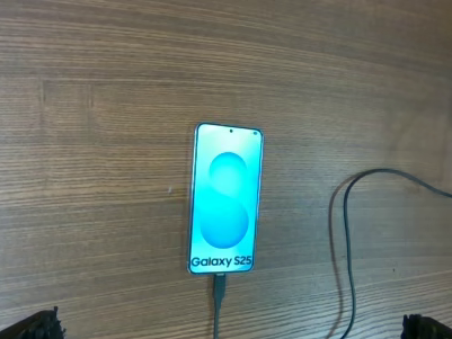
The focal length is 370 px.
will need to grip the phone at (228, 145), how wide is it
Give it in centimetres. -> 6.9 cm.
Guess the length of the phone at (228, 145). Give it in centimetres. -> 14.4 cm.
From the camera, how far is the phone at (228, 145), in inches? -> 14.0 in.
